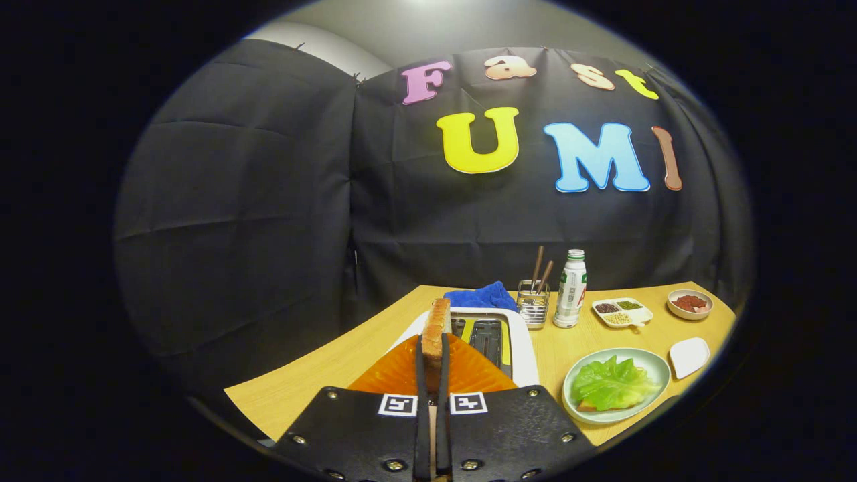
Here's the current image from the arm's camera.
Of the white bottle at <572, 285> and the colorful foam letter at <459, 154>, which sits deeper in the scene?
The colorful foam letter
